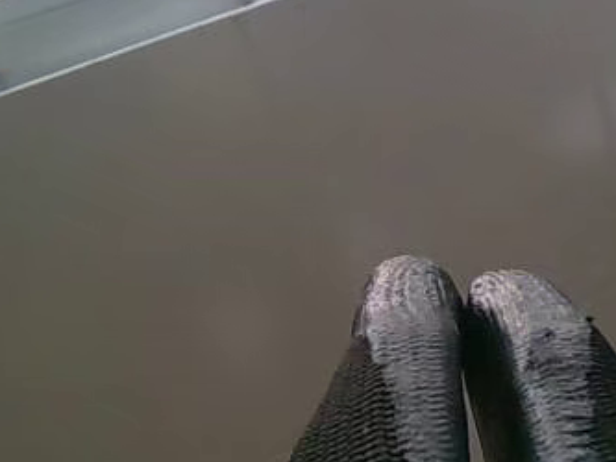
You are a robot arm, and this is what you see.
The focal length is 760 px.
Given the spot at column 104, row 89 and the spot at column 500, row 292, the farther one from the lens is the spot at column 104, row 89.
Along the camera's viewing axis, the spot at column 444, row 76 is 0.407 m out.
The actual distance between the spot at column 500, row 292 and the spot at column 524, row 350 is close to 0.012 m.
From the lens, the spot at column 43, row 17 is about 0.451 m away.
Taking depth into account, the spot at column 274, row 204 and the spot at column 607, row 12 are 0.225 m apart.
From the camera's viewpoint, the farther of the spot at column 524, row 350 and the spot at column 607, row 12 is the spot at column 607, row 12.
